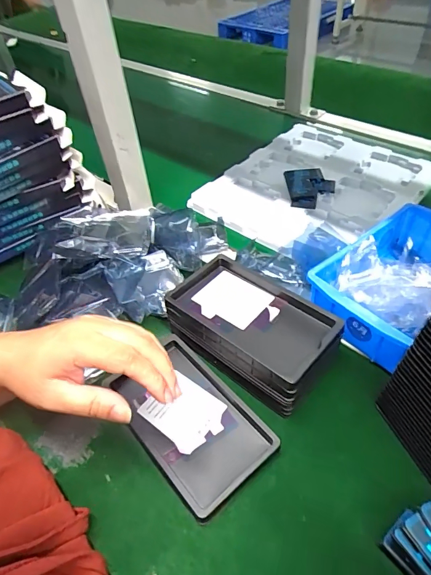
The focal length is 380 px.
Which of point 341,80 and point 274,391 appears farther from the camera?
point 341,80

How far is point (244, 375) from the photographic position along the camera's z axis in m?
0.36

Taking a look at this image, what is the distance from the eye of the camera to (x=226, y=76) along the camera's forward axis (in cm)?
100.7

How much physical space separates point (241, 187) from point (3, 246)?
1.216 ft

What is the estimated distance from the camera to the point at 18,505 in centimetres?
25.4

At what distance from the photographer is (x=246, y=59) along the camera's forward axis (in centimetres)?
106.3

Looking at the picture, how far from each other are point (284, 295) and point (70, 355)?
0.736ft

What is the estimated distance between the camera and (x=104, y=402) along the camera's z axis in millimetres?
255

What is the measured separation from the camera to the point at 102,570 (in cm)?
26.3

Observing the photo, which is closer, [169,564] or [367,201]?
[169,564]

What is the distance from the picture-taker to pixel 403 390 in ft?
1.04

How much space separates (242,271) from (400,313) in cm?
17.9

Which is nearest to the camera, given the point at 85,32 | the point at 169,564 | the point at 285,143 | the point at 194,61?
the point at 169,564

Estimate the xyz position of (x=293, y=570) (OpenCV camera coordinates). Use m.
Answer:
(0.058, 0.210, 0.281)

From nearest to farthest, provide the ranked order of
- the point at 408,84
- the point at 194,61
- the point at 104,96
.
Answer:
the point at 104,96, the point at 408,84, the point at 194,61

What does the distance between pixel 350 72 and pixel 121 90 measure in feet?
2.45

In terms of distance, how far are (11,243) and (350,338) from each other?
45.1 centimetres

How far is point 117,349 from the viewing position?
253 millimetres

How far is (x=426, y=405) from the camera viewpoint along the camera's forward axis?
297 millimetres

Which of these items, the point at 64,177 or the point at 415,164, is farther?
the point at 415,164

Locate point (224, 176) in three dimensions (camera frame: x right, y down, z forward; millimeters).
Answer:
(15, -186, 634)

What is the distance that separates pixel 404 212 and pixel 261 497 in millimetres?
368

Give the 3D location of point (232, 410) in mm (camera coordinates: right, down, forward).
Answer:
(16, 116, 357)
